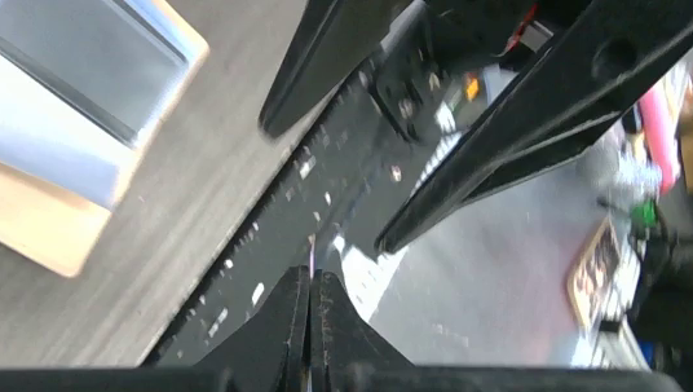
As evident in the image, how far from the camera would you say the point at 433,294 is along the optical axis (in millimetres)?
486

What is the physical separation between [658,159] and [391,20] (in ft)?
2.592

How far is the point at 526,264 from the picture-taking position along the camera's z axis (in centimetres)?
61.0

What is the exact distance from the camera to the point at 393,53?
45.0 cm

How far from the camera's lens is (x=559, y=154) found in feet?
0.611

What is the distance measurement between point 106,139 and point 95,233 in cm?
4.8

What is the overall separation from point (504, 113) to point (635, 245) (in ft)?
2.624

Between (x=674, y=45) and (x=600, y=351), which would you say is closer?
(x=674, y=45)

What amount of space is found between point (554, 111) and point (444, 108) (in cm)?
36.6

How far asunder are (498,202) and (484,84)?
11.8 cm

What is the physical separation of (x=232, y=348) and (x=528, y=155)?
125mm

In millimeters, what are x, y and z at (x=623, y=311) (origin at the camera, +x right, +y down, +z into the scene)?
(381, 159, 782)

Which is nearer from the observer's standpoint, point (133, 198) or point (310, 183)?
point (133, 198)

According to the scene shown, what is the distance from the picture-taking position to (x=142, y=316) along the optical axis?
297 millimetres

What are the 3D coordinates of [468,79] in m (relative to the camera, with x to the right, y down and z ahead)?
(0.113, -0.108, 0.528)

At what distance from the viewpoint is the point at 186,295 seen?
31.7 centimetres

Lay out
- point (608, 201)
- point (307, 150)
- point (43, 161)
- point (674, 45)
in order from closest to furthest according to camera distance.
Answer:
1. point (674, 45)
2. point (43, 161)
3. point (307, 150)
4. point (608, 201)

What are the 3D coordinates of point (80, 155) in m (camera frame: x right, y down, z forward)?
(-0.129, -0.019, 0.265)

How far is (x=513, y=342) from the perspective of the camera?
0.585 meters

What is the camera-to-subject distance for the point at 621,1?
4.80 inches

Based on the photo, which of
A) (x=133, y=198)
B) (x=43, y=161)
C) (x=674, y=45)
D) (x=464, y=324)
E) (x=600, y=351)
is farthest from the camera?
(x=600, y=351)

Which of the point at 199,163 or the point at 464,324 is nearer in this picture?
the point at 199,163

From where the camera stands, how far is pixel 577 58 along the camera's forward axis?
5.15 inches
